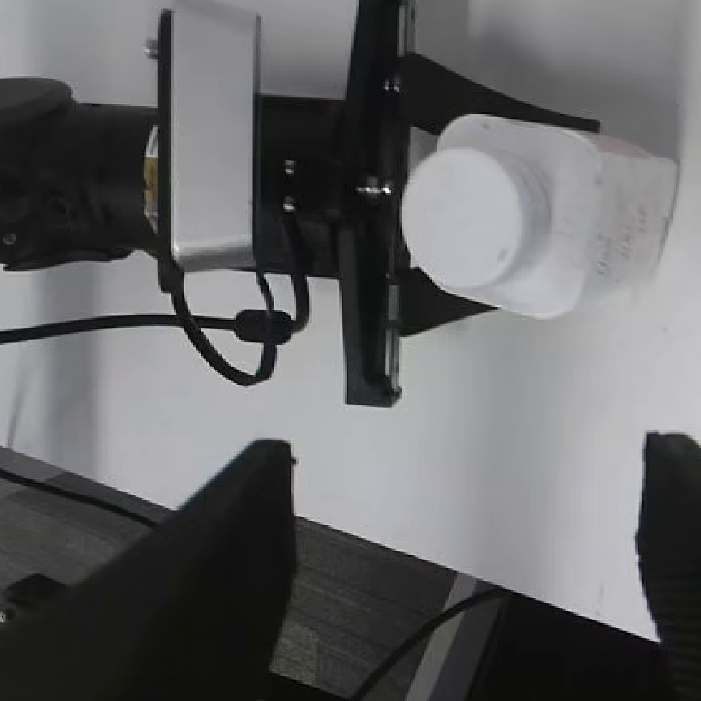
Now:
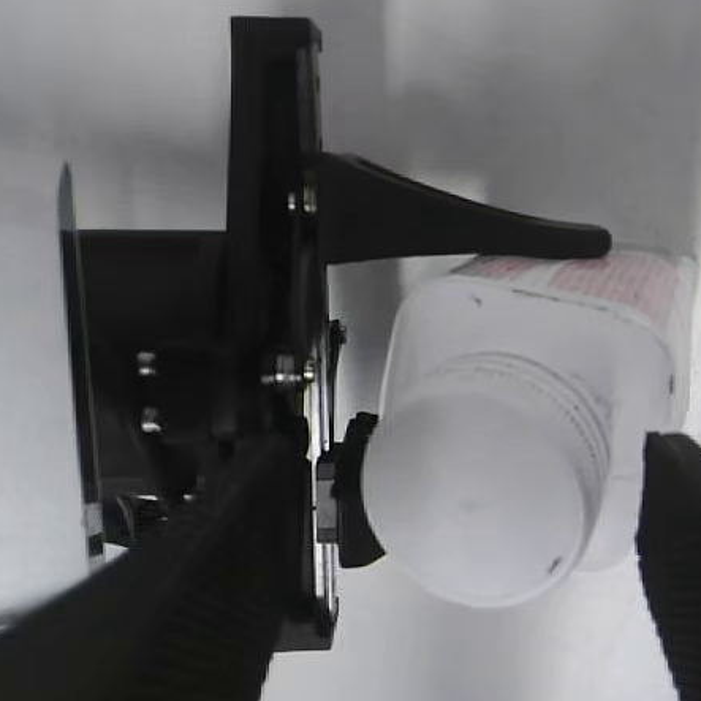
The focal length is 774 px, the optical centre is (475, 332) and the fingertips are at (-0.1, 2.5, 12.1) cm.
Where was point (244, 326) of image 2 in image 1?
[350, 153]
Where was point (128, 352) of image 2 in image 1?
[280, 159]
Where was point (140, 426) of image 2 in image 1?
[282, 208]
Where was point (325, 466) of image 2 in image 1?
[395, 276]
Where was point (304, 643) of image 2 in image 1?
[372, 399]
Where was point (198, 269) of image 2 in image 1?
[325, 122]
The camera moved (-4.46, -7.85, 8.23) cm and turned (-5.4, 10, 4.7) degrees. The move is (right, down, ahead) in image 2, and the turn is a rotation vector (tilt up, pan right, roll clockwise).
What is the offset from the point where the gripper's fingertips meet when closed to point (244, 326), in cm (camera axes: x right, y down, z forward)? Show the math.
Match in image 1: (350, 153)
Lens distortion: small
Corrected for the turn = (350, 153) rotated by (5.4, -10, -4.7) degrees = (182, 81)
Parallax in y = 81 - 326 = -245 px
Pixels from centre = 81 - 332 = -251 px
Depth = (focal length × move down - pixels from centre × move ahead) / parallax = (774 × (-7.85) - (-251) × 8.23) / (-245) = (-6075.9 - (-2065.73)) / (-245) = -4010.17 / (-245) = 16.4 cm
Right of the camera = (x - centre x) × depth / focal length = (244 - 475) × 16.4 / 774 = -4.9 cm
Down from the camera = (y - centre y) × depth / focal length = (326 - 332) × 16.4 / 774 = -0.1 cm
Offset = (right, down, depth) - fingertips = (-4.9, -0.1, 16.4) - (-0.1, 2.5, 12.1) = (-4.8, -2.6, 4.3) cm
Would closing now pinch that exact spot? no
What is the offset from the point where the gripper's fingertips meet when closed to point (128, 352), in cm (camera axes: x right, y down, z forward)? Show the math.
Match in image 1: (280, 159)
Lens distortion: small
Corrected for the turn = (280, 159) rotated by (5.4, -10, -4.7) degrees = (102, 90)
Parallax in y = 90 - 352 = -262 px
Pixels from centre = 90 - 332 = -242 px
Depth = (focal length × move down - pixels from centre × move ahead) / parallax = (774 × (-7.85) - (-242) × 8.23) / (-262) = (-6075.9 - (-1991.66)) / (-262) = -4084.24 / (-262) = 15.6 cm
Right of the camera = (x - centre x) × depth / focal length = (128 - 475) × 15.6 / 774 = -7.0 cm
Down from the camera = (y - centre y) × depth / focal length = (352 - 332) × 15.6 / 774 = 0.4 cm
Offset = (right, down, depth) - fingertips = (-7.0, 0.4, 15.6) - (-0.1, 2.5, 12.1) = (-6.9, -2.1, 3.5) cm
Would closing now pinch that exact spot? no
